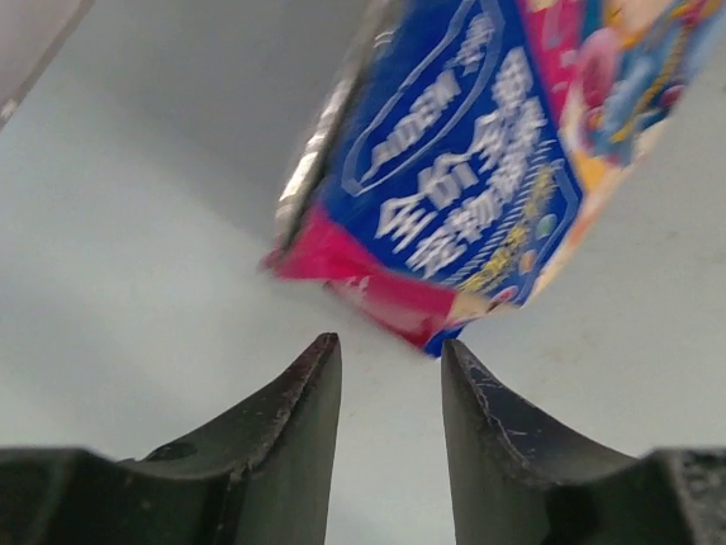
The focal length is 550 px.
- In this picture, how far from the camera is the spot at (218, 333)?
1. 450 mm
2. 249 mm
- 1
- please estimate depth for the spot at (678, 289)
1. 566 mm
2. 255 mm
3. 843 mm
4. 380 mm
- 4
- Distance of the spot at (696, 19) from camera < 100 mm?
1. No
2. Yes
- 1
